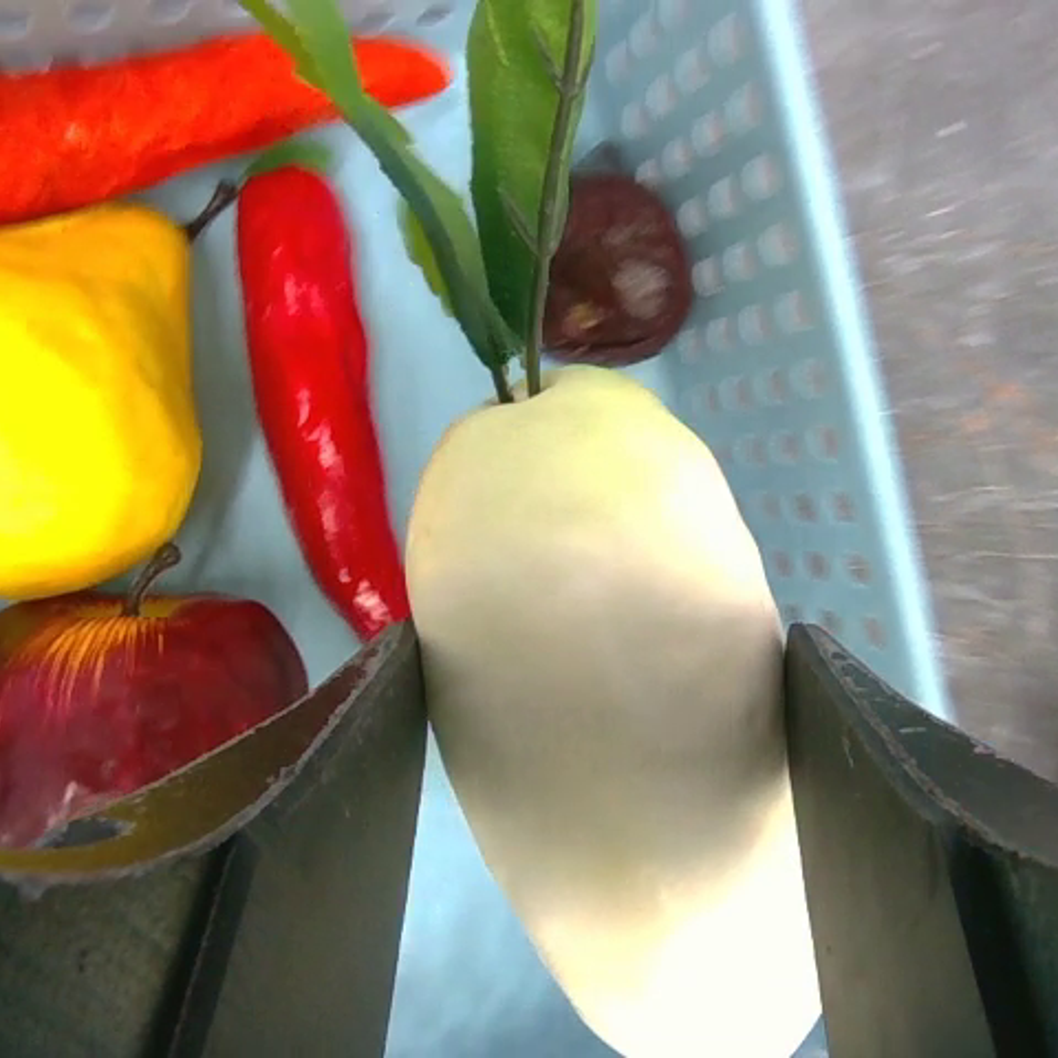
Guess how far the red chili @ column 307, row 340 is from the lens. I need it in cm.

About 21.1 cm.

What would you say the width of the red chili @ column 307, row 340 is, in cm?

About 2.4 cm.

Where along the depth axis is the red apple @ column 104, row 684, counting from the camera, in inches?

About 6.4 in.

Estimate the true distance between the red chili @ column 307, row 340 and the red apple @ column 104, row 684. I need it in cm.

About 8.6 cm.

